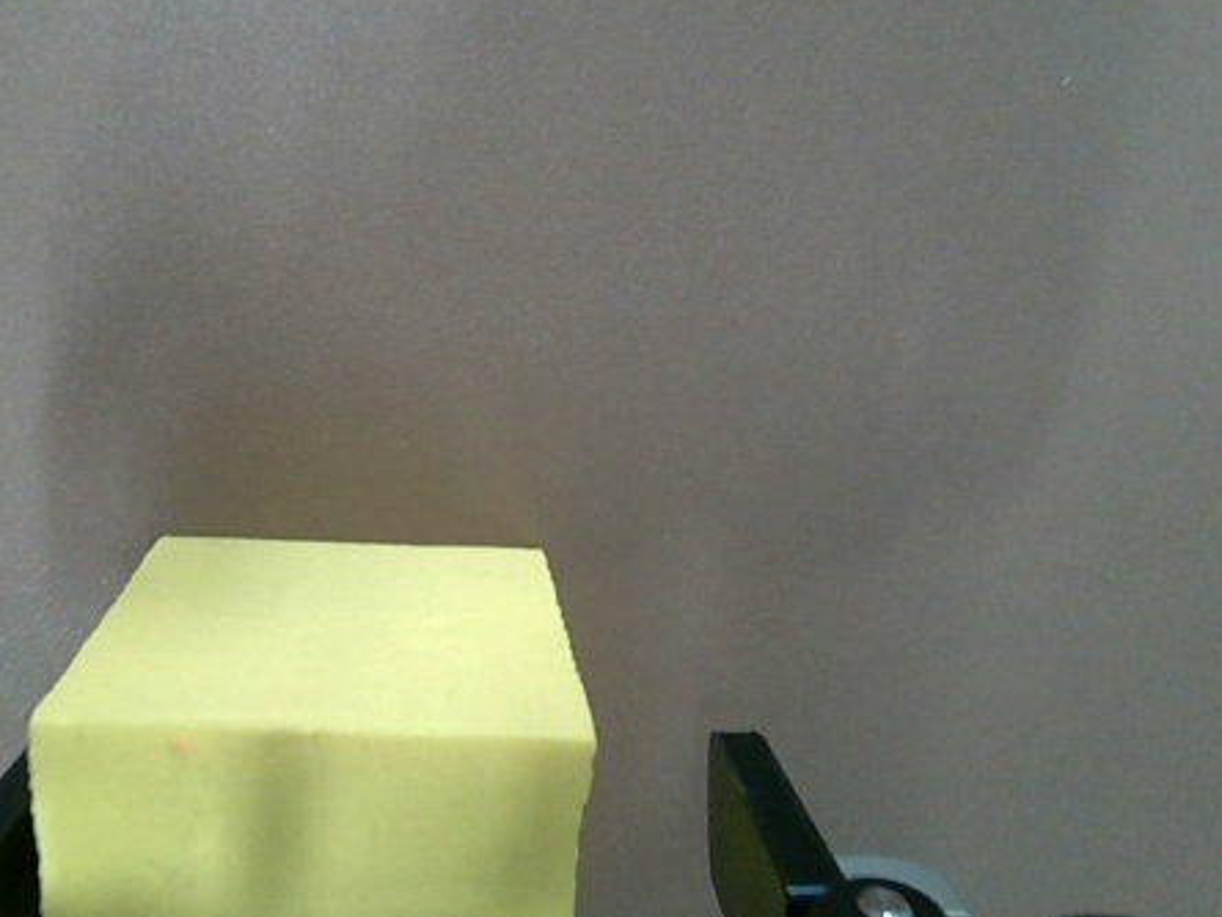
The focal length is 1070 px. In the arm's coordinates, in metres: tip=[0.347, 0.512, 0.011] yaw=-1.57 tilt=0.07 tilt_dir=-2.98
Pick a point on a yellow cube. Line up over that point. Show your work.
Yellow cube: pixel (312, 805)
Where the gripper would land: (398, 755)
Gap right in the picture: about -0.006 m
Gap up in the picture: about 0.024 m (measured parallel to the ground, though from here the point appears below the landing spot)
Picture right, in the arm's axes = (cos(yaw), sin(yaw)) = (cos(-1.57), sin(-1.57)) = (0.001, -1.000)
Picture up, in the arm's axes = (-sin(yaw), cos(yaw)) = (1.000, 0.001)
Move = gap right * picture right + gap up * picture up = -0.006 * (0.001, -1.000) + 0.024 * (1.000, 0.001) = (0.024, 0.006) m
Goal = tip + move = (0.347, 0.512) + (0.024, 0.006) = (0.371, 0.518) m
Length of the move = sqrt(0.024^2 + 0.006^2) = 0.025 m
Lined up before moving (within 0.02 m)? 0.025 >= 0.02, so no
